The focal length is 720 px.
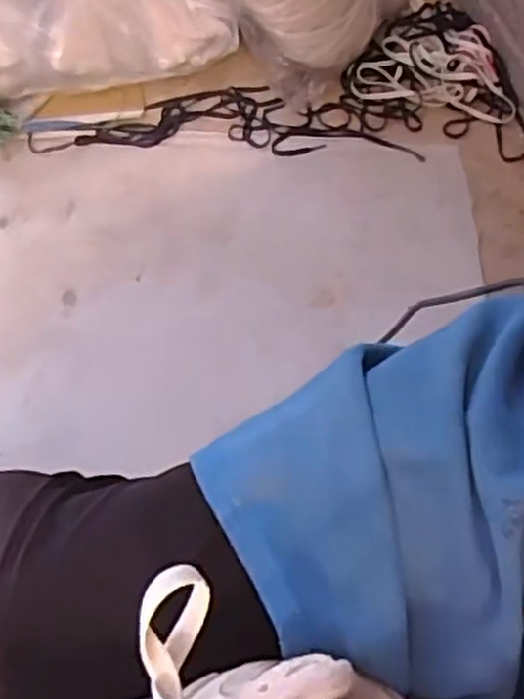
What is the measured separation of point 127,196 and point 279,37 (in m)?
0.298

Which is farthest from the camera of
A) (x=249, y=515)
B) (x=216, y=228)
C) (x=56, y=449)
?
(x=216, y=228)

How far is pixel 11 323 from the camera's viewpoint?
81.3 cm

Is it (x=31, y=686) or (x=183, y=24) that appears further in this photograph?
(x=183, y=24)

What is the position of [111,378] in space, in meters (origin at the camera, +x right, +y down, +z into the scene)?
(-0.153, 0.022, 0.787)

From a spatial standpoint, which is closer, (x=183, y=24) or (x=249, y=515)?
(x=249, y=515)

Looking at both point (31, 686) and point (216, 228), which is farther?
point (216, 228)

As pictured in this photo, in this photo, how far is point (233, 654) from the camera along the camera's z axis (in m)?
0.311

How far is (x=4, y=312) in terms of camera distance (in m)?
0.820

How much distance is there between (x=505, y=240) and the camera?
0.876 metres

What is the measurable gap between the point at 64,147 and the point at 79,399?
1.214 ft

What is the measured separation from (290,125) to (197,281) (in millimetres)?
289

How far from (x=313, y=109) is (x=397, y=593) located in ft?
2.670

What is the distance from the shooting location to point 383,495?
1.056 feet

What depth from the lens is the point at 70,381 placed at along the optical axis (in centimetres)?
78.5

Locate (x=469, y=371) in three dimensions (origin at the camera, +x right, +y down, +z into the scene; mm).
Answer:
(99, 9, 345)

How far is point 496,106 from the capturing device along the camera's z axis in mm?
973

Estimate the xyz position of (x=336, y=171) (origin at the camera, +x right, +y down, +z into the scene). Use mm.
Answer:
(100, -238, 926)

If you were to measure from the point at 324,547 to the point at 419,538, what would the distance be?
47 mm

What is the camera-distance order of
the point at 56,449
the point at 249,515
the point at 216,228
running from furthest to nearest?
the point at 216,228, the point at 56,449, the point at 249,515

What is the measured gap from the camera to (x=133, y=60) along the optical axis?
964 millimetres

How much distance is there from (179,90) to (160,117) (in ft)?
0.226

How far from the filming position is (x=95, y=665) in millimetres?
317
